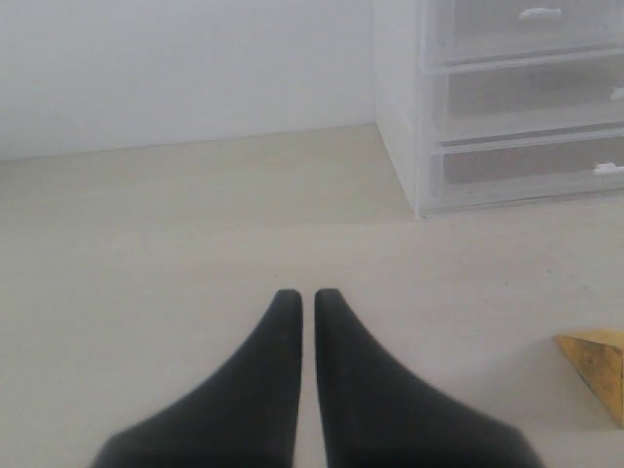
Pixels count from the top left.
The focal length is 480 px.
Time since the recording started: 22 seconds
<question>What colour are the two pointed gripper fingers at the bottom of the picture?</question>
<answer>They are black.</answer>
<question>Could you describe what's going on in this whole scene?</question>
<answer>A dark two-fingered gripper reaches in from the bottom over a mostly empty, pale surface. A white cabinet with several drawers stands at the upper right, and a yellowish-brown angular object pokes in at the lower right edge. A plain pale wall runs along the back.</answer>
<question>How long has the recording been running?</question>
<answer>22 seconds</answer>
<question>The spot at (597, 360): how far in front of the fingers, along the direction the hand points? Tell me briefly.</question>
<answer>Approx. 13.8 cm.</answer>
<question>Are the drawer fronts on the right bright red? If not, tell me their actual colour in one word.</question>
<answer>Grey</answer>
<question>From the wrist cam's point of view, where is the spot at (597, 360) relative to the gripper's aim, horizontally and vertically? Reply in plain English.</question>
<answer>16.9 cm to the right and 11.1 cm down to line up with the spot at (597, 360).</answer>
